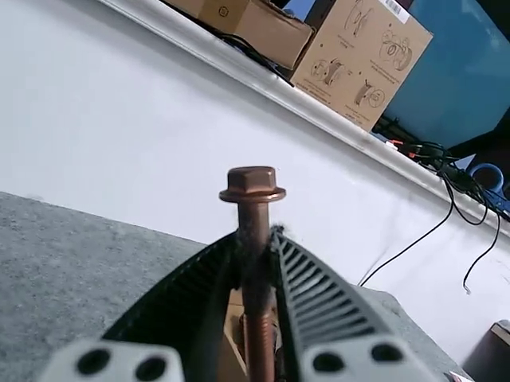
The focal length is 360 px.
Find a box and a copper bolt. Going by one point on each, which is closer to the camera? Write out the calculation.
Box: at (369, 43), depth ≈ 52.8 cm
Copper bolt: at (252, 189), depth ≈ 12.2 cm
Comparison: 12.2 < 52.8
Closer: copper bolt
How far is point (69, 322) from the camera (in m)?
0.294
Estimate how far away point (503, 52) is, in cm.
89.8
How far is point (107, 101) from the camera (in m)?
0.416
